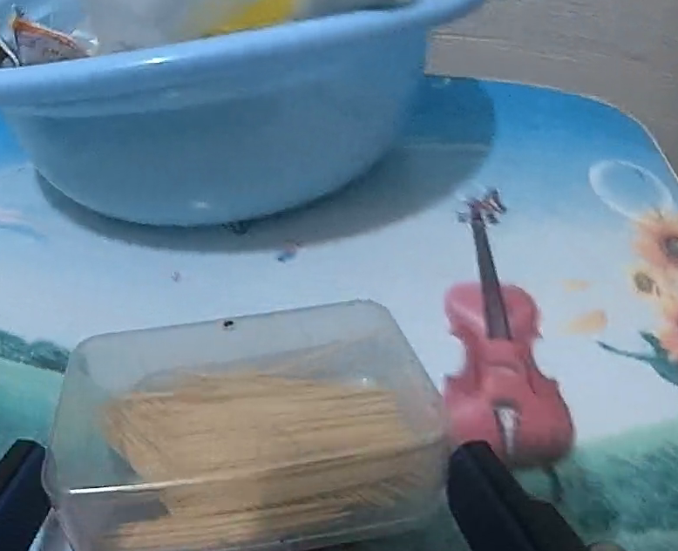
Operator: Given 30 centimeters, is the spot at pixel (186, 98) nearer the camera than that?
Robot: Yep.
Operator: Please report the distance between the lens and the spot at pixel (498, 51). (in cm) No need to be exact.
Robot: 76 centimeters or so.
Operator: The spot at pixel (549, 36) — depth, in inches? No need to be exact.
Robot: 28 inches.
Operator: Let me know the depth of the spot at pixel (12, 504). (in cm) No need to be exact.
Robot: It's roughly 8 centimeters from the lens.
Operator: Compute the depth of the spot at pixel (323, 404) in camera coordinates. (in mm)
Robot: Roughly 111 millimeters from the viewpoint.
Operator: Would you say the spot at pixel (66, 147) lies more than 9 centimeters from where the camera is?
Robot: Yep.
